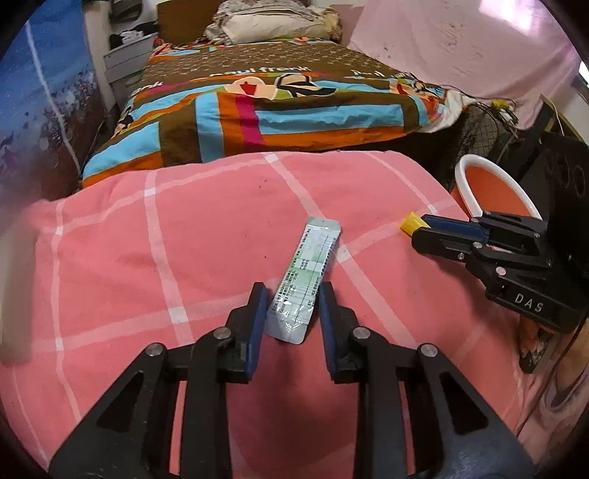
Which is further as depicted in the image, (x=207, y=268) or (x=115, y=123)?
(x=115, y=123)

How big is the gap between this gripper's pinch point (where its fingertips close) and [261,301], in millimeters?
33

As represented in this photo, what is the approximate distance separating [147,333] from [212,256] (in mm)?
61

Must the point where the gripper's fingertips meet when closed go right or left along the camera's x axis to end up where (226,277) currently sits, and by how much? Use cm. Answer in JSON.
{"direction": "left", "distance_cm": 3.6}

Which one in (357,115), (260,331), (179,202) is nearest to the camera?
(260,331)

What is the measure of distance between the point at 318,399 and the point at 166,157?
40.2cm

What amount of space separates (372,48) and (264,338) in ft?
5.574

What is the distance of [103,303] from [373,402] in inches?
5.92

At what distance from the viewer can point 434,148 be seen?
0.619m

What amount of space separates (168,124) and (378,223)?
37.8cm

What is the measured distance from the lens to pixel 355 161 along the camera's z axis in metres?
0.198

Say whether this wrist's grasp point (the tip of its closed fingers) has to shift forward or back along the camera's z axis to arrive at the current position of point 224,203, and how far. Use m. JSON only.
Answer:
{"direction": "forward", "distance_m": 0.020}

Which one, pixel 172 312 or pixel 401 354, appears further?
pixel 172 312

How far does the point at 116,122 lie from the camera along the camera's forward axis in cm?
118.5

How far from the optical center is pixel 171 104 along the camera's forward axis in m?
0.469

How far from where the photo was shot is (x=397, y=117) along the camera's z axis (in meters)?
0.493

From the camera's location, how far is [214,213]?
14.6cm

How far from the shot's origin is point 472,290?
0.421 feet

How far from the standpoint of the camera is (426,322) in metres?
0.111

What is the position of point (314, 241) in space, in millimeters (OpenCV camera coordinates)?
(15, 4, 136)

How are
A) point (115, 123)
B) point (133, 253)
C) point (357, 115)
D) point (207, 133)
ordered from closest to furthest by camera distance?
point (133, 253), point (207, 133), point (357, 115), point (115, 123)

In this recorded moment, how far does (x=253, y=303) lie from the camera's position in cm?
9.8

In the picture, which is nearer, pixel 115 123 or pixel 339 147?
pixel 339 147

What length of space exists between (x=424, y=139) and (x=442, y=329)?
0.657 m

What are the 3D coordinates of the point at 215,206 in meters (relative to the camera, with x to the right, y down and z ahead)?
(-0.051, -0.019, 0.149)

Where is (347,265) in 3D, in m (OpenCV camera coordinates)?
(0.035, 0.018, 0.132)

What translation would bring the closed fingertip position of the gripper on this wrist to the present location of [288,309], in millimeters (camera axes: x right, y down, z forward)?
(-1, 3, -19)
